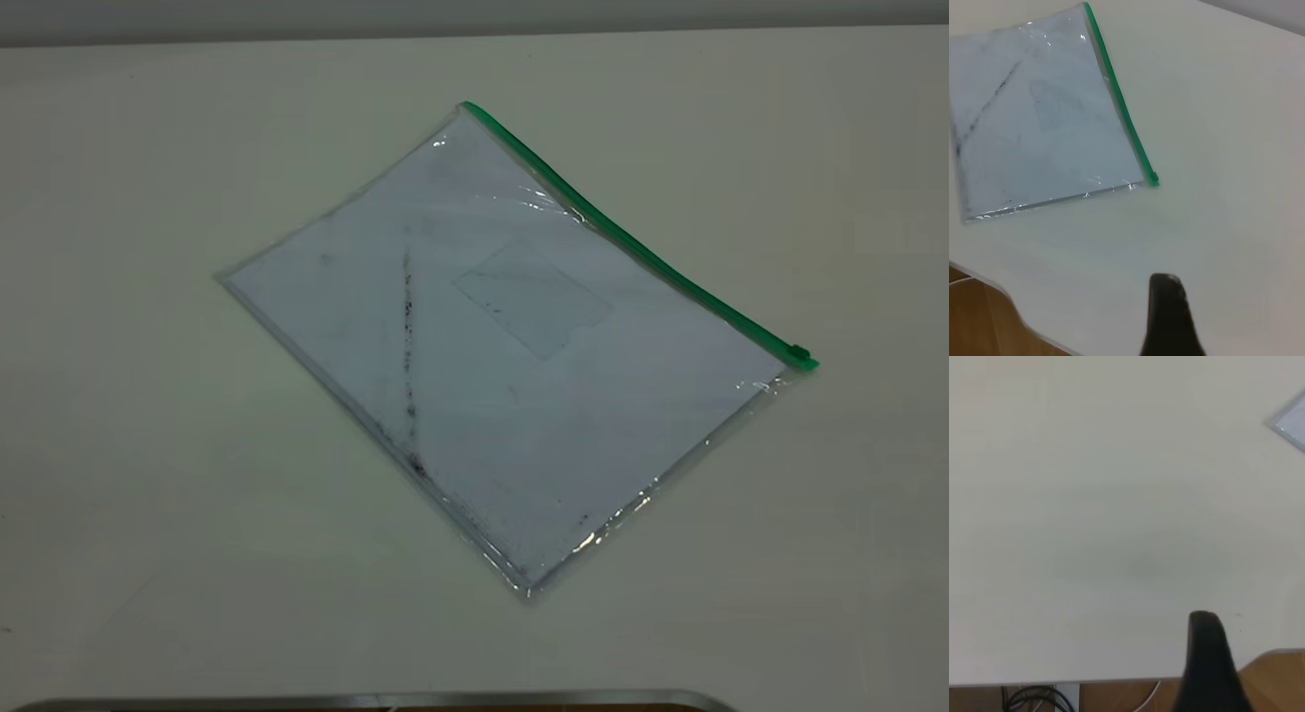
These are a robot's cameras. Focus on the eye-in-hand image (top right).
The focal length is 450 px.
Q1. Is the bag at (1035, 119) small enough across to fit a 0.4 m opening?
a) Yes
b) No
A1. a)

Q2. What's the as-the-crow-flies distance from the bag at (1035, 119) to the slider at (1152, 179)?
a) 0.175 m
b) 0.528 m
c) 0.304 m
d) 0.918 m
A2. a)

